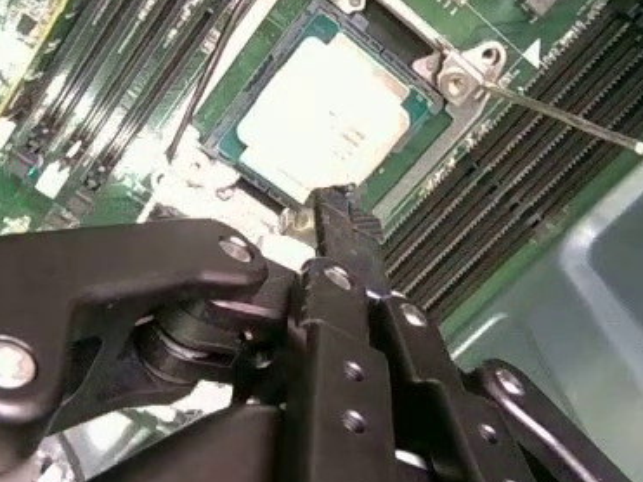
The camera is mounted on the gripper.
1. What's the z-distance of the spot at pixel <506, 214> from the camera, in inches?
9.2 in
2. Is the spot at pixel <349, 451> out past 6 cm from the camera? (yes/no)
Yes
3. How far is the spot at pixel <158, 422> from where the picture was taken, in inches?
10.9 in
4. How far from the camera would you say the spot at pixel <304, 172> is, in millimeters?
218 mm
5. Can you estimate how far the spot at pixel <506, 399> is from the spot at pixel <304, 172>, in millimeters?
118 mm
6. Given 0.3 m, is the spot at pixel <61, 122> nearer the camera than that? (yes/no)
Yes
